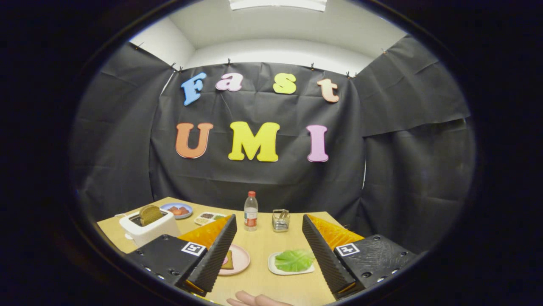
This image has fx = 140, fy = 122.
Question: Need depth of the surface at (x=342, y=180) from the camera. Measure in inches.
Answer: Roughly 37.8 inches

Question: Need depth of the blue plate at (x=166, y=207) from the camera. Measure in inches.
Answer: Roughly 21.6 inches

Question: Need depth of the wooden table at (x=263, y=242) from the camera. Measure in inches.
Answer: Roughly 18.1 inches

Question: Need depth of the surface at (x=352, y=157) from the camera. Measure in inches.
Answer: Roughly 37.8 inches

